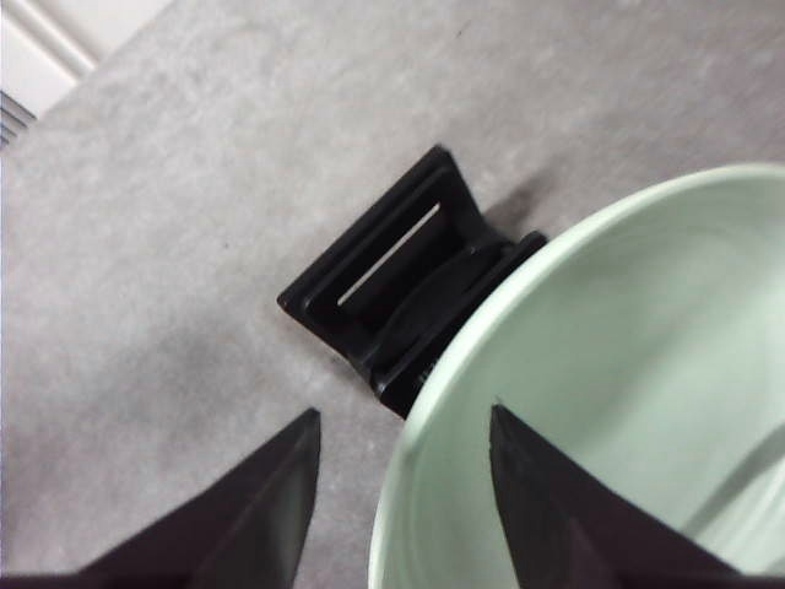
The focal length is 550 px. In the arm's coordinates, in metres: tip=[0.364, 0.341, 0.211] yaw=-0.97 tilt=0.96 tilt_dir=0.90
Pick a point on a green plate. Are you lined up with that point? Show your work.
Green plate: at (613, 369)
Spot straight below the gripper: (416, 432)
Error right in the picture ≈ 0.045 m
Error up in the picture ≈ 0.031 m
Picture right, in the arm's axes = (cos(yaw), sin(yaw)) = (cos(-0.97), sin(-0.97)) = (0.565, -0.825)
Picture up, in the arm's axes = (-sin(yaw), cos(yaw)) = (0.825, 0.565)
Move = error right × picture right + error up × picture up = 0.045 × (0.565, -0.825) + 0.031 × (0.825, 0.565) = (0.051, -0.020) m
New position = tip + move = (0.364, 0.341) + (0.051, -0.020) = (0.415, 0.321) m
Length of the move = √(0.051² + (-0.020)²) = 0.055 m
Lined up (within 0.02 m)? 0.055 ≥ 0.02, so no
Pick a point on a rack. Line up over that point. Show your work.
Rack: at (369, 282)
Spot straight below the gripper: (416, 432)
Error right in the picture ≈ -0.066 m
Error up in the picture ≈ 0.114 m
Picture right, in the arm's axes = (cos(yaw), sin(yaw)) = (cos(-0.97), sin(-0.97)) = (0.565, -0.825)
Picture up, in the arm's axes = (-sin(yaw), cos(yaw)) = (0.825, 0.565)
Move = error right × picture right + error up × picture up = -0.066 × (0.565, -0.825) + 0.114 × (0.825, 0.565) = (0.057, 0.119) m
New position = tip + move = (0.364, 0.341) + (0.057, 0.119) = (0.421, 0.460) m
Length of the move = √(0.057² + 0.119²) = 0.132 m
Lined up already (within 0.02 m)? 0.132 ≥ 0.02, so no
